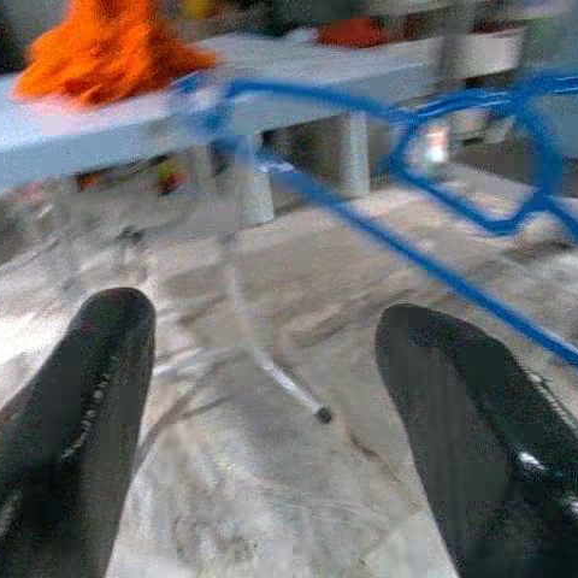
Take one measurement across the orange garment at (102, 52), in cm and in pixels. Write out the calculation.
Real size ~ 27.8 cm
Edge pixels: (30, 52), (207, 52)
Apparent size = 207 - 30 = 177 px
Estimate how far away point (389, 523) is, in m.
0.872
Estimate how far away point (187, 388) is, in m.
1.209
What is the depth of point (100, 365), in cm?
6.9
